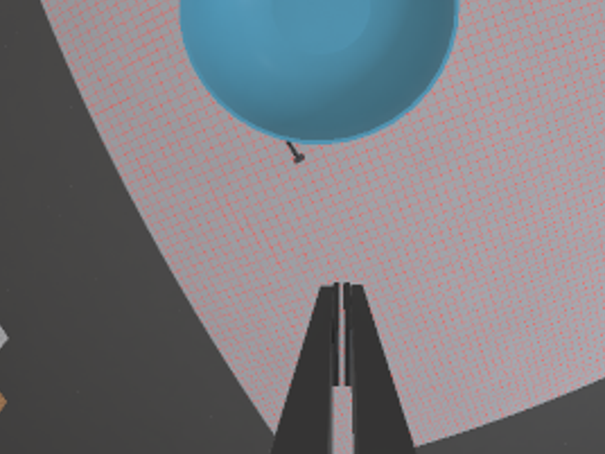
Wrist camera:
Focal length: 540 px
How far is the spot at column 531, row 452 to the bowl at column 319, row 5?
Roughly 1.79 meters

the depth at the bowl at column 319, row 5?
Roughly 0.38 meters

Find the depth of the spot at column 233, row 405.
Roughly 1.62 meters

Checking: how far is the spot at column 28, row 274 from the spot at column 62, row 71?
Roughly 0.63 meters

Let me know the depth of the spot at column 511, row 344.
Roughly 0.51 meters

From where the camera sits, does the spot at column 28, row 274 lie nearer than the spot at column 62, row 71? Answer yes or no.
No

